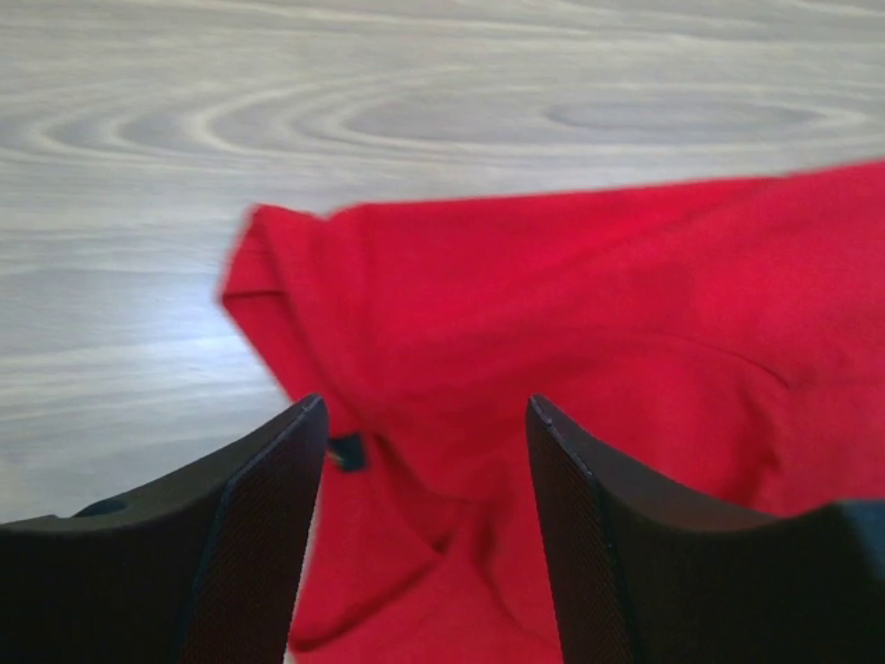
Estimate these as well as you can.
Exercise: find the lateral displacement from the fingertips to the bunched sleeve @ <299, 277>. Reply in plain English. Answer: For the fingers to line up with the bunched sleeve @ <299, 277>, the hand should shift 2 in to the left.
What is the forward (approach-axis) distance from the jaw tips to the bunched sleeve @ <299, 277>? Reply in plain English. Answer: The remaining forward travel before the fingers are even with the bunched sleeve @ <299, 277> is 3 in.
